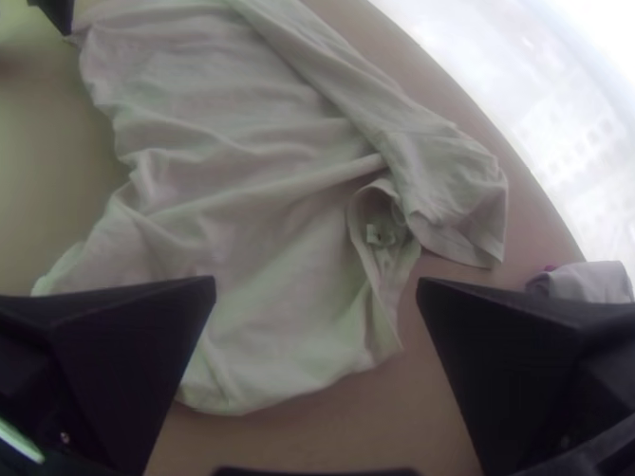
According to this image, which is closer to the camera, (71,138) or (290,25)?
(71,138)

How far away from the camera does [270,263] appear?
0.858 ft

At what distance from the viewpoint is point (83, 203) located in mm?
230

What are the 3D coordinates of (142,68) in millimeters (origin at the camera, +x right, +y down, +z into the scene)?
(-198, -184, 291)

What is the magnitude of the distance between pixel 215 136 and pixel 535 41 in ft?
2.00

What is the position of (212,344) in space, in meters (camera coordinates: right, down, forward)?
(-0.078, 0.081, 0.226)

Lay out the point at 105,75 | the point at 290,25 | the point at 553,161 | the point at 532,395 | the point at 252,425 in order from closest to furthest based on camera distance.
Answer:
1. the point at 532,395
2. the point at 252,425
3. the point at 105,75
4. the point at 290,25
5. the point at 553,161

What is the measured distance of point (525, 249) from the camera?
1.134ft

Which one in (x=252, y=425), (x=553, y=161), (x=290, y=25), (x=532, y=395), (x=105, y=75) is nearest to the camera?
(x=532, y=395)

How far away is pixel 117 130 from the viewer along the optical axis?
25.4 cm

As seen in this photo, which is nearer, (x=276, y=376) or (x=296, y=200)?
(x=276, y=376)

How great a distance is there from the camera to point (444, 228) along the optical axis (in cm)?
31.2

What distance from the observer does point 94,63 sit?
276 mm

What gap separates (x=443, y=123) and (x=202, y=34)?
319 millimetres

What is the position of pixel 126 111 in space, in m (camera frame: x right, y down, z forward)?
(-0.188, -0.119, 0.262)

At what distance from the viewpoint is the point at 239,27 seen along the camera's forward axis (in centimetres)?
35.0

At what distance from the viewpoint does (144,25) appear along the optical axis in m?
0.31

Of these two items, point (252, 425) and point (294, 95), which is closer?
point (252, 425)

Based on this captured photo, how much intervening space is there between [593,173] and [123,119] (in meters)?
0.77

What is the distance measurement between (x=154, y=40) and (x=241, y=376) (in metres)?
0.38

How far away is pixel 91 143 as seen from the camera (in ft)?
0.81

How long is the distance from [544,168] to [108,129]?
0.75 meters

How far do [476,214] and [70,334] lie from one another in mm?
353
